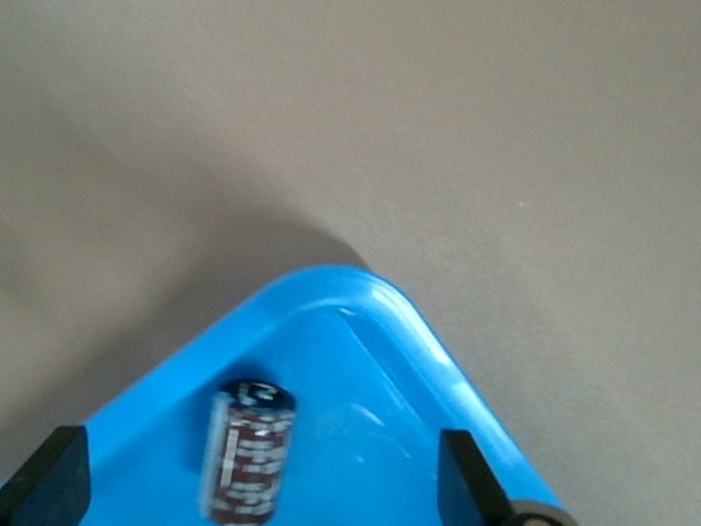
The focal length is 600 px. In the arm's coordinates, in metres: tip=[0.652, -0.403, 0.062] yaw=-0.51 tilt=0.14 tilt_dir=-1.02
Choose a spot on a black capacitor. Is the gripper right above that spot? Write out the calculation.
Black capacitor: pixel (247, 450)
Where the gripper would land: (255, 395)
Error right in the image ≈ -0.003 m
Error up in the image ≈ -0.017 m
Image right, in the arm's axes = (cos(yaw), sin(yaw)) = (cos(-0.51), sin(-0.51)) = (0.873, -0.488)
Image up, in the arm's axes = (-sin(yaw), cos(yaw)) = (0.488, 0.873)
Move = error right × image right + error up × image up = -0.003 × (0.873, -0.488) + (-0.017) × (0.488, 0.873) = (-0.011, -0.013) m
New position = tip + move = (0.652, -0.403) + (-0.011, -0.013) = (0.641, -0.416) m
Distance to move = √((-0.011)² + (-0.013)²) = 0.017 m
Lined up (within 0.02 m)? 0.017 < 0.02, so yes
